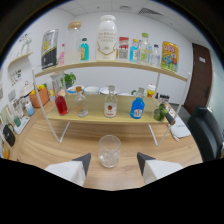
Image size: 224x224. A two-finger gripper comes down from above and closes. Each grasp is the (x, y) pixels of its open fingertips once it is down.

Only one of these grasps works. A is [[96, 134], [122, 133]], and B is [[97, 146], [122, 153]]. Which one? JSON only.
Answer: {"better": "B", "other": "misses"}

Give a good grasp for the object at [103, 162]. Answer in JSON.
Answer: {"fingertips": [[95, 147], [123, 149]]}

